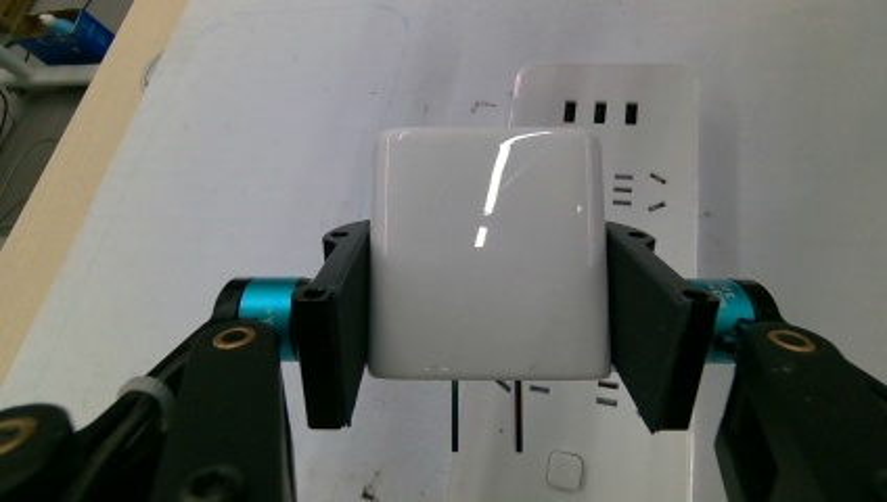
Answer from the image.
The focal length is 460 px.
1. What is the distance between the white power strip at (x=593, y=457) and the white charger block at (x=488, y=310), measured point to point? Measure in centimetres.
about 11.9 centimetres
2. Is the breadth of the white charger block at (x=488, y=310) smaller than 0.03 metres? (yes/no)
no
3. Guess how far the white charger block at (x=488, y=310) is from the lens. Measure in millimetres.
about 78 millimetres
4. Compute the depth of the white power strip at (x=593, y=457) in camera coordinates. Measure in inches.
about 6.5 inches
